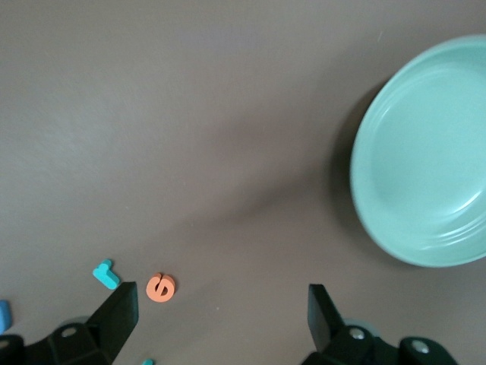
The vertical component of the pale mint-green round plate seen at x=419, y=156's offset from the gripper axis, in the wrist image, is 7.2 cm up.
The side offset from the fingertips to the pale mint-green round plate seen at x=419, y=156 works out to 17.5 cm to the right.
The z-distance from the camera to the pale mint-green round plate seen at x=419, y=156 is 27.2 cm.
